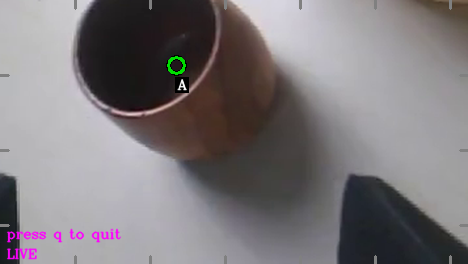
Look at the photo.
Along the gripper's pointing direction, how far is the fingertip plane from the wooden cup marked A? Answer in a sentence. The approach-axis offset between the TCP and the wooden cup marked A is 197 millimetres.
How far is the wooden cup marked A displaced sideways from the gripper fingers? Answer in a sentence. Measured sideways from the fingers, the position of the wooden cup marked A is 2 millimetres left.
